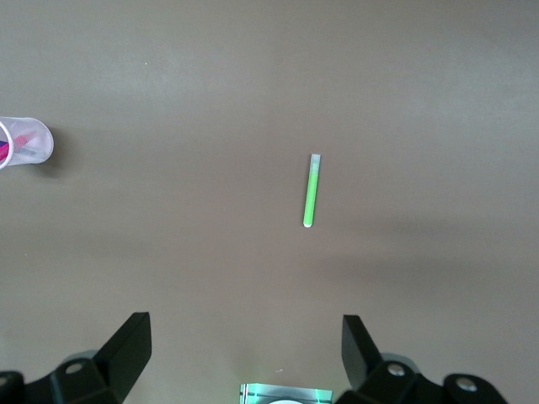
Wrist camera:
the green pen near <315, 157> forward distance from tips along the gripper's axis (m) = 0.420
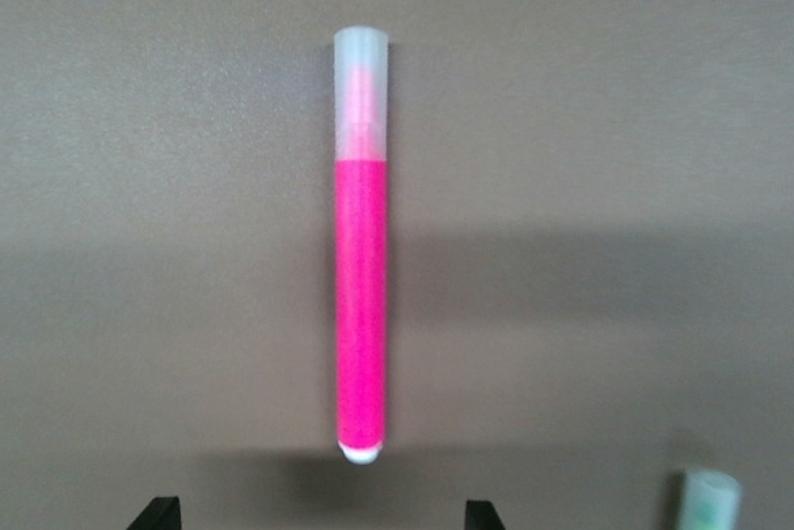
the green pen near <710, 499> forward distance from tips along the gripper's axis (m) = 0.016
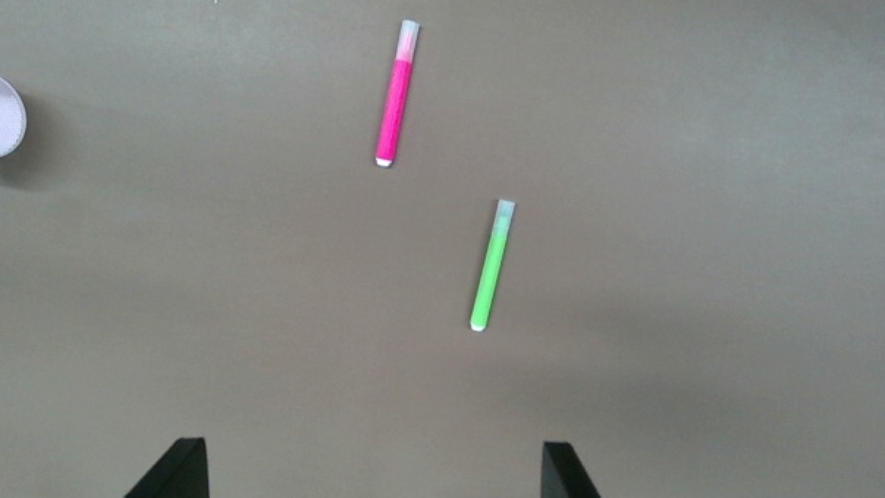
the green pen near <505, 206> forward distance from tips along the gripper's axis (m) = 0.391
